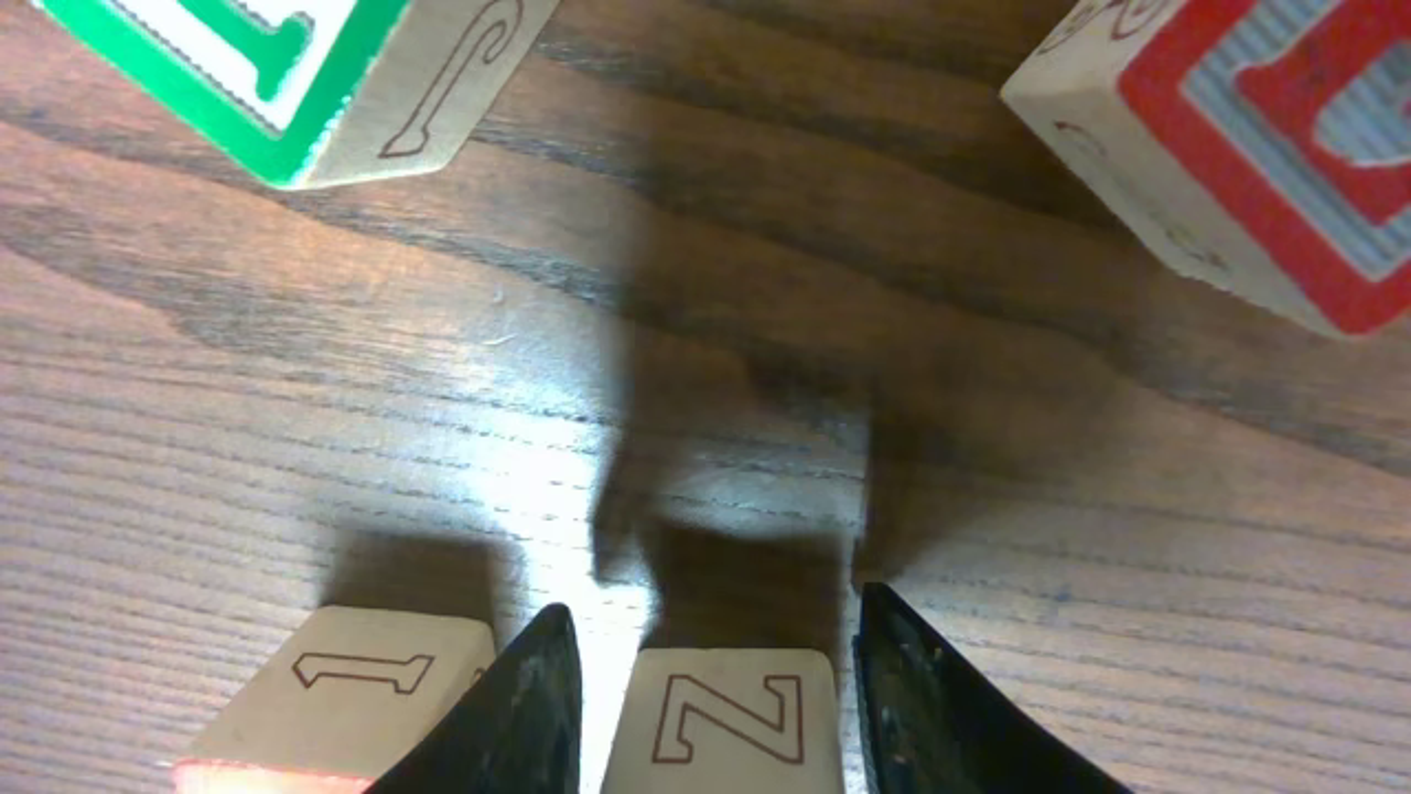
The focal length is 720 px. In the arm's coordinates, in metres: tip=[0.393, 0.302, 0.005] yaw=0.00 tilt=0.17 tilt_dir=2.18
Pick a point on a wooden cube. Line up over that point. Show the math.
Wooden cube: at (728, 728)
Where the gripper would land: (705, 607)
Offset right in the picture ≈ 0.005 m
Offset up in the picture ≈ -0.007 m
Picture right, in the arm's axes = (cos(yaw), sin(yaw)) = (cos(0.00), sin(0.00)) = (1.000, 0.000)
Picture up, in the arm's axes = (-sin(yaw), cos(yaw)) = (0.000, 1.000)
Move = offset right × picture right + offset up × picture up = 0.005 × (1.000, 0.000) + (-0.007) × (0.000, 1.000) = (0.005, -0.007) m
Goal = tip + move = (0.393, 0.302) + (0.005, -0.007) = (0.398, 0.295) m
Length of the move = √(0.005² + (-0.007)²) = 0.009 m
Already lined up (within 0.02 m)? 0.009 < 0.02, so yes
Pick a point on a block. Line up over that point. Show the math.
Block: at (1218, 106)
Where the gripper would land: (705, 607)
Offset right in the picture ≈ 0.040 m
Offset up in the picture ≈ 0.066 m
Picture right, in the arm's axes = (cos(yaw), sin(yaw)) = (cos(0.00), sin(0.00)) = (1.000, 0.000)
Picture up, in the arm's axes = (-sin(yaw), cos(yaw)) = (0.000, 1.000)
Move = offset right × picture right + offset up × picture up = 0.040 × (1.000, 0.000) + 0.066 × (0.000, 1.000) = (0.040, 0.066) m
Goal = tip + move = (0.393, 0.302) + (0.040, 0.066) = (0.433, 0.368) m
Length of the move = √(0.040² + 0.066²) = 0.077 m
Already lined up (within 0.02 m)? 0.077 ≥ 0.02, so no
